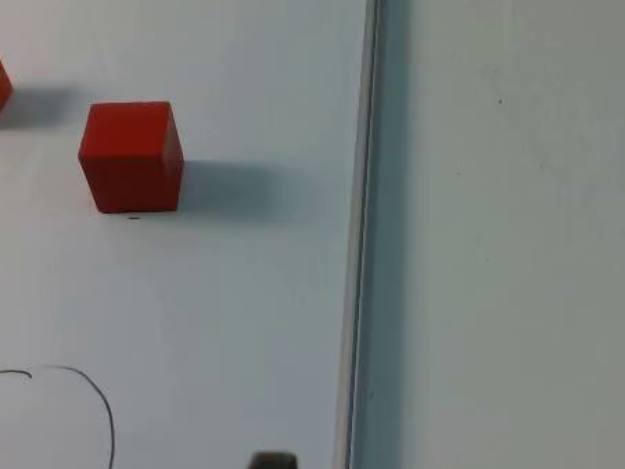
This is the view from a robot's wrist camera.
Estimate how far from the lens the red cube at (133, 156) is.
~0.510m
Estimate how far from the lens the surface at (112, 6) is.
~0.727m
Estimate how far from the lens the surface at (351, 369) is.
~0.454m
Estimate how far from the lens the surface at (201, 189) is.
~0.561m
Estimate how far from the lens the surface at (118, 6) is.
~0.726m
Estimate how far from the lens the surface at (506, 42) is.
~0.656m
